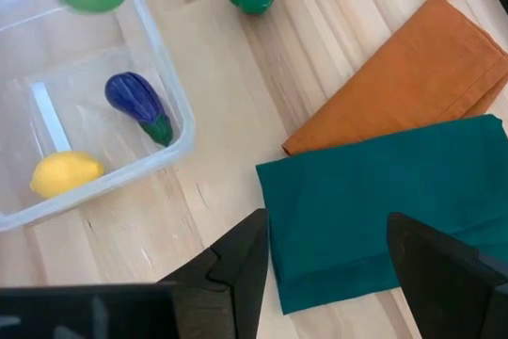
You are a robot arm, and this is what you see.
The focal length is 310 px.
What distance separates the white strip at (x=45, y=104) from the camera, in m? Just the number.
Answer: 0.288
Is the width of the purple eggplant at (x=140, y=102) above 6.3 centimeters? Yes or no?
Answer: No.
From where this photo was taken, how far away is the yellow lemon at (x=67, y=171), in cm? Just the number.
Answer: 23.9
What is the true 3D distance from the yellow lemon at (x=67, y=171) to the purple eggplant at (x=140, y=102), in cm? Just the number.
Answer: 7.9
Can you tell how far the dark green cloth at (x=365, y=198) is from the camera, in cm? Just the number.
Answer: 27.1
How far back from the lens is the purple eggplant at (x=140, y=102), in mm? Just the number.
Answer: 259
